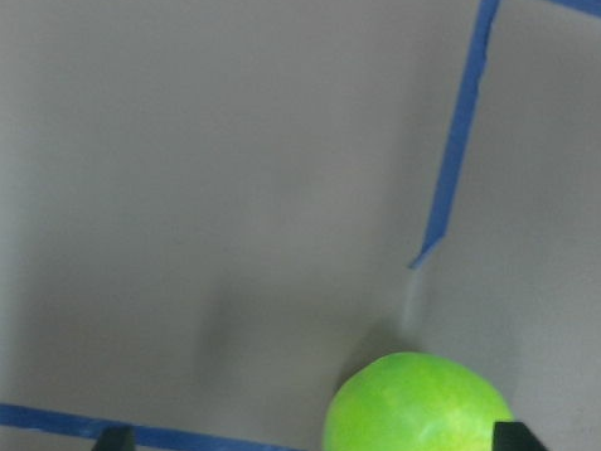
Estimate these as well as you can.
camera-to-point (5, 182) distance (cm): 23.9
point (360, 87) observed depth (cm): 26.6
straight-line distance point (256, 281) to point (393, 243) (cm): 6.6
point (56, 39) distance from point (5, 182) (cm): 6.3
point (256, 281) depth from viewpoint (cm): 26.4
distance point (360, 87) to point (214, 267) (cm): 10.4
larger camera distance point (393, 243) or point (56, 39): point (393, 243)
